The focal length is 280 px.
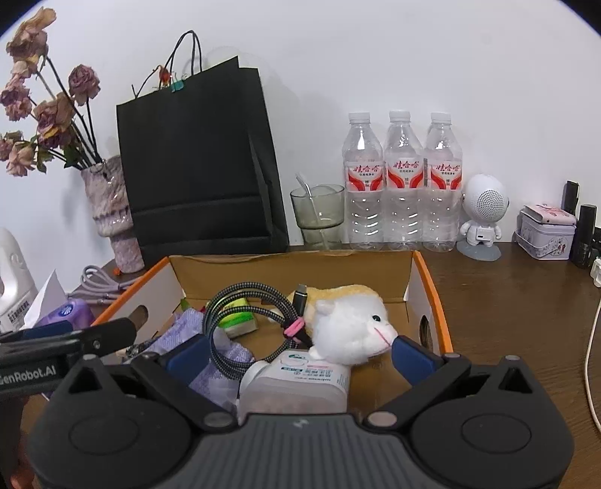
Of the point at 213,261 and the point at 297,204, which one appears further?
the point at 297,204

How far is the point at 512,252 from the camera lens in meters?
0.394

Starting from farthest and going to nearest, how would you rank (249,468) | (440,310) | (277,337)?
(277,337), (440,310), (249,468)

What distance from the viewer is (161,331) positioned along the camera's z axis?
1.080 ft

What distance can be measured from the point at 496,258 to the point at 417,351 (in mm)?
395

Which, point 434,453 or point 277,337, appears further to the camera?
point 277,337

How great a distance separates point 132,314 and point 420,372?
0.316 metres

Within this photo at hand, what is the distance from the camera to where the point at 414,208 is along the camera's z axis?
15.88 inches

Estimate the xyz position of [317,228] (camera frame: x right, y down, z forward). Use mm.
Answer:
(25, -68, 445)

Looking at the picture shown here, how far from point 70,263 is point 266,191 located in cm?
81.2

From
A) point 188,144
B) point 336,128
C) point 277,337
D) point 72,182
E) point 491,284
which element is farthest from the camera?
point 72,182

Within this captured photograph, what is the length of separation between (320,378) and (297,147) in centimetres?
38.9

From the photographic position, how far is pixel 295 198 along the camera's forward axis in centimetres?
43.2

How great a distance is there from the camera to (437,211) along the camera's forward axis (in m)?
0.396

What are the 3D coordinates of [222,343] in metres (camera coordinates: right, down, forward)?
(-0.076, 0.070, 0.256)

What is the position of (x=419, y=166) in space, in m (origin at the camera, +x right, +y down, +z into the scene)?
(0.173, -0.155, 0.367)

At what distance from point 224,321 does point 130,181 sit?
0.308m

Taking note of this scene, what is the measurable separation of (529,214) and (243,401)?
525 mm

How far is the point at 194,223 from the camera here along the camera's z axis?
0.415 meters

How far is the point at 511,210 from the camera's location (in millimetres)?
407

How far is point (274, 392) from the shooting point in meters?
0.164

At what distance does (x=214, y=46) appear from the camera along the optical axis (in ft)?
1.178

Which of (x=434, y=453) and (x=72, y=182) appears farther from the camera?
(x=72, y=182)
